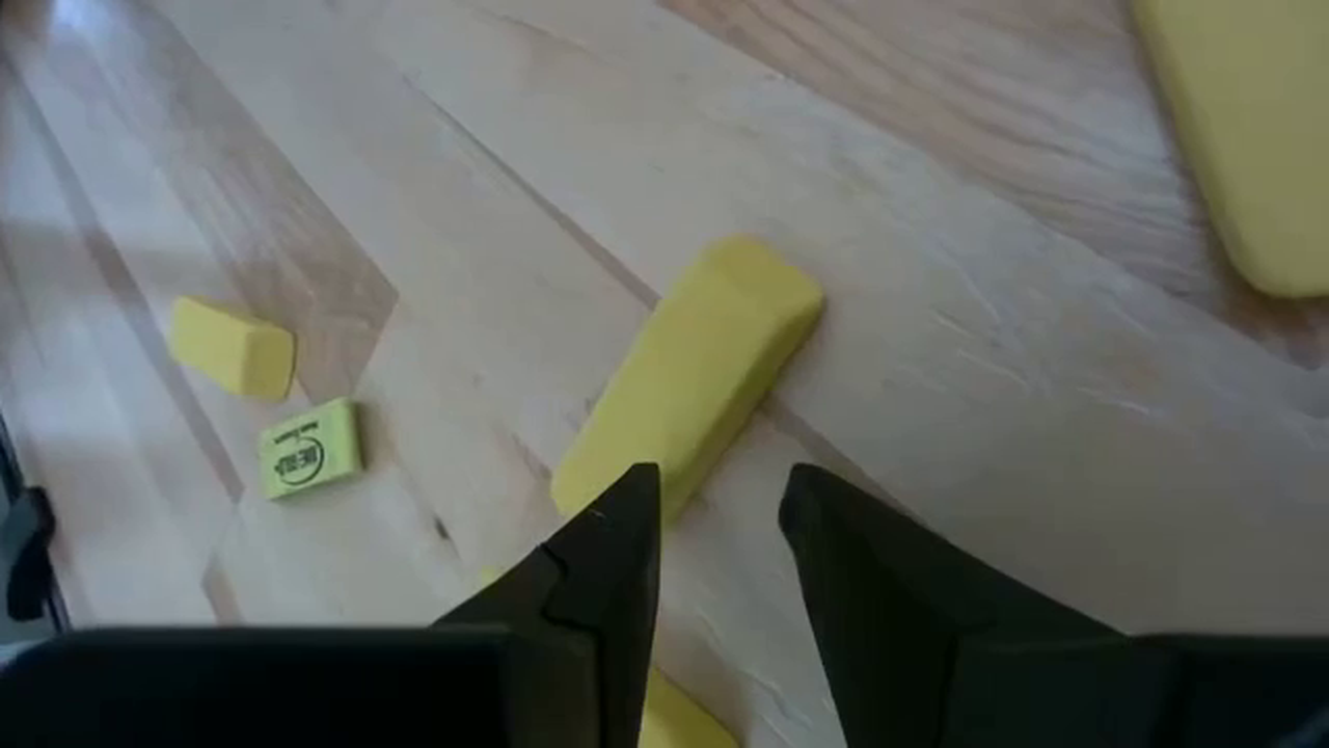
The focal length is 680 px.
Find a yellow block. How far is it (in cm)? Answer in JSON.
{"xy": [690, 372], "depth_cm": 11.1}
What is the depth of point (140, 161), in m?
0.259
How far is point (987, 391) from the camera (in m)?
0.096
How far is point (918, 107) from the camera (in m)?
0.102
